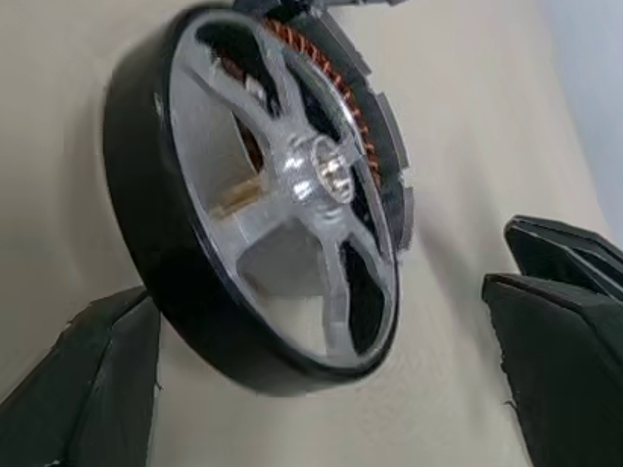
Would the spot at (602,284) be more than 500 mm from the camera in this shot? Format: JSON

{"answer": false}

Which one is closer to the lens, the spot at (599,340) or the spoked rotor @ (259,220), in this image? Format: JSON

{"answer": "spot at (599,340)"}

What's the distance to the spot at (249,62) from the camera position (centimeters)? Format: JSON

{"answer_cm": 13}

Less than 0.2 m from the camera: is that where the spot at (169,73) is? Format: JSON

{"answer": true}

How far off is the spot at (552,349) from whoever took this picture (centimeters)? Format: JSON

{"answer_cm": 9}

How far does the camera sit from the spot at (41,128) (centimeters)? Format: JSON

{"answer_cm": 12}

